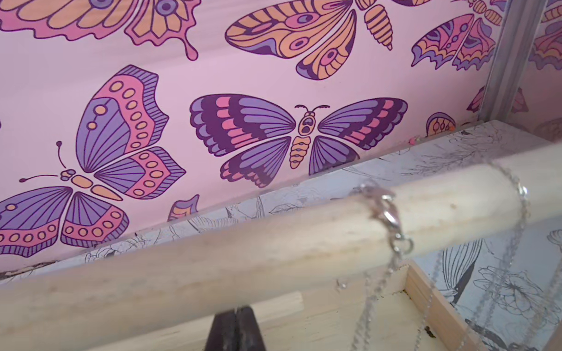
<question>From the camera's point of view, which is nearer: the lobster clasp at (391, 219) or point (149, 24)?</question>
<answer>The lobster clasp at (391, 219)</answer>
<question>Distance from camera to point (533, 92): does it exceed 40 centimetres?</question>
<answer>Yes</answer>
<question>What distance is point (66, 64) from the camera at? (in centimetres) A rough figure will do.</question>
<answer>Roughly 31 centimetres</answer>
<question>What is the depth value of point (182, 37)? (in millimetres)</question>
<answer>Roughly 355 millimetres</answer>
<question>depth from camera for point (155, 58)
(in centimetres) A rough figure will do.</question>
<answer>Roughly 35 centimetres</answer>
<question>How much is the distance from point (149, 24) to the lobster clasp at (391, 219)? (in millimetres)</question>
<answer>Roughly 357 millimetres</answer>
